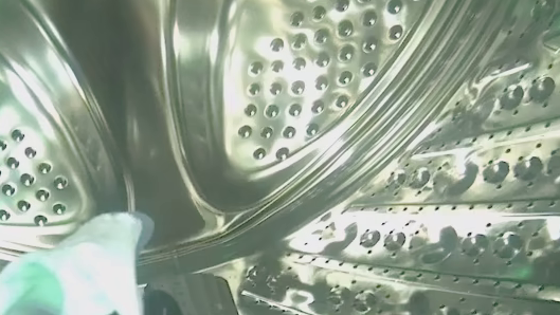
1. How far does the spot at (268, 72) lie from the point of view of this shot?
35.8 cm
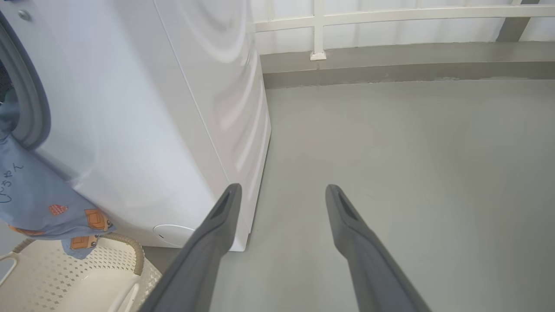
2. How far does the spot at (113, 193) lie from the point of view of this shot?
33.1 cm
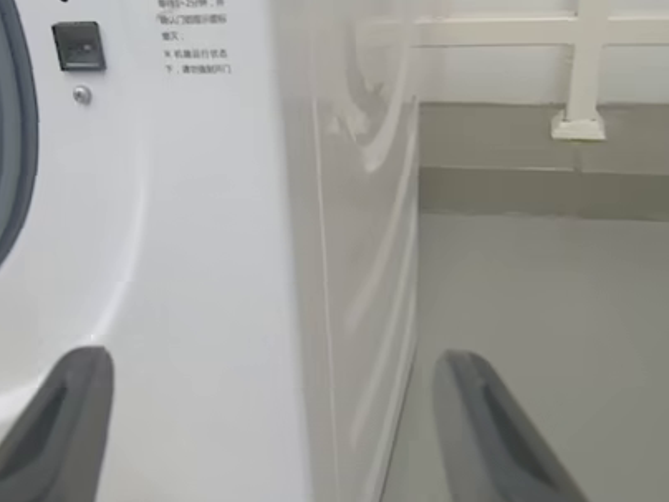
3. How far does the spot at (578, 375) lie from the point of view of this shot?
91.8 cm
